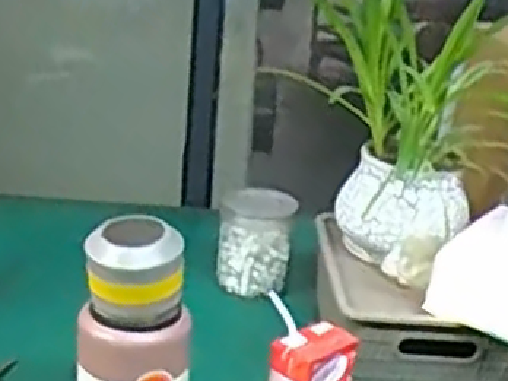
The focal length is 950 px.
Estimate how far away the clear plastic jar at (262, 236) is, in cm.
105.9
